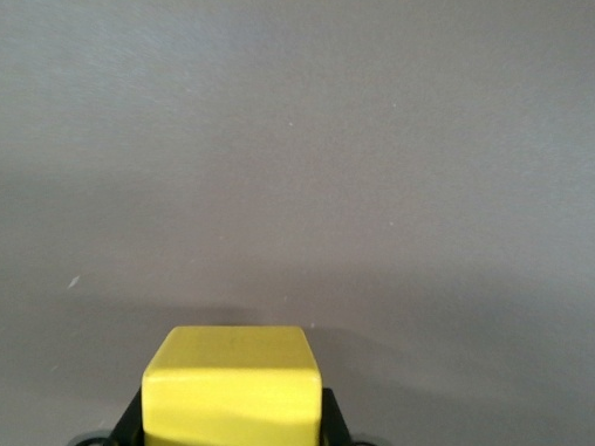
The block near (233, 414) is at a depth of 4.9 in.
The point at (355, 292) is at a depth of 7.9 in.
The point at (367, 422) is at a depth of 8.1 in.
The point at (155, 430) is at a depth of 4.8 in.
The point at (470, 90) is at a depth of 7.5 in.
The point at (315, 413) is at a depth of 5.0 in.
